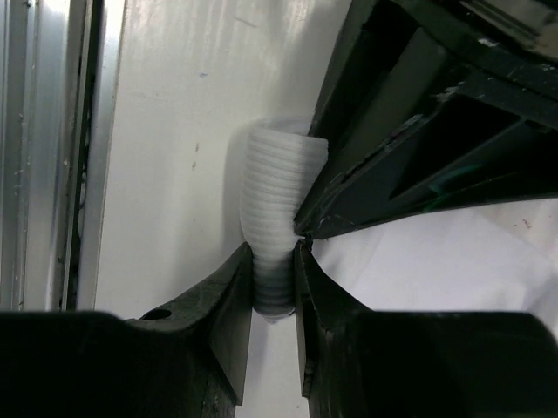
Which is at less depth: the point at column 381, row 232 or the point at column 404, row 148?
The point at column 404, row 148.
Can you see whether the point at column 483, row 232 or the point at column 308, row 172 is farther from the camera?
The point at column 483, row 232.
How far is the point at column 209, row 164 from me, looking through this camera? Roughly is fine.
~15 cm.
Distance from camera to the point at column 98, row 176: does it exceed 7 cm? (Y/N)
Y.
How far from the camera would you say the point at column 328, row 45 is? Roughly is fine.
~14 cm.
